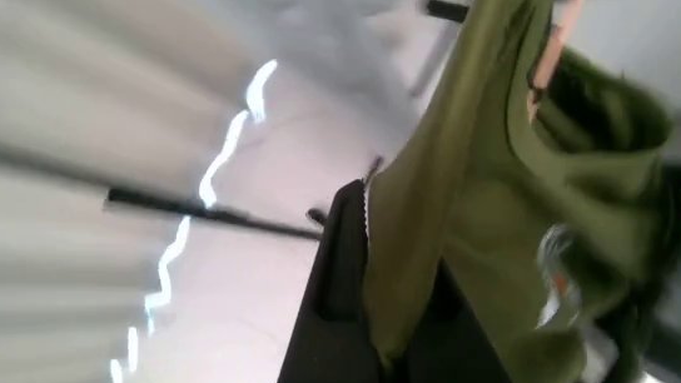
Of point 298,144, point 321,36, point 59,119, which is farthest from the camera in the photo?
point 298,144

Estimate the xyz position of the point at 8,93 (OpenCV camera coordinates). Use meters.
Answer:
(-0.842, -0.250, 1.014)

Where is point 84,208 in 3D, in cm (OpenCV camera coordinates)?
(-81.2, 5.4, 126.7)

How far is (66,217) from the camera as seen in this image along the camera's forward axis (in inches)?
48.63

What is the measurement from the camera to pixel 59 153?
1.154 m

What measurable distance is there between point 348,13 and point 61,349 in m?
1.464

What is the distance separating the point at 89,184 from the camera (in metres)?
1.242

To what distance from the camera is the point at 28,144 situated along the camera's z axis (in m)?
1.087

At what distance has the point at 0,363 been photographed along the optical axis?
1237mm

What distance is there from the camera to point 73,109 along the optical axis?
1137 mm

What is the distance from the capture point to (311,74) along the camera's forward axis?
0.535m

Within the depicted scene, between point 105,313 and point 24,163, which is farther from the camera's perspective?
point 105,313

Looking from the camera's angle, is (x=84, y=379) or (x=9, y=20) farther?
(x=84, y=379)

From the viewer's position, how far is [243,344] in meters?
1.325

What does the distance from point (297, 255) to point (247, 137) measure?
50.9cm

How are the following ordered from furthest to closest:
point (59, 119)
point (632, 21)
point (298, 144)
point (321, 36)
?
point (298, 144) → point (59, 119) → point (632, 21) → point (321, 36)

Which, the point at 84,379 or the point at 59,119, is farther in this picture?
the point at 84,379

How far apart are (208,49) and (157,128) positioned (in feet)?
1.026

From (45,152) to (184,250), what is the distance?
60.2 centimetres

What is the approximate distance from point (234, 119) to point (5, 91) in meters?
0.702

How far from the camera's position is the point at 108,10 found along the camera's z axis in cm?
109.6

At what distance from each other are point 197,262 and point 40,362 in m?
0.605

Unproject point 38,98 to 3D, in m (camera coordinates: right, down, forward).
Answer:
(-0.802, -0.248, 1.063)
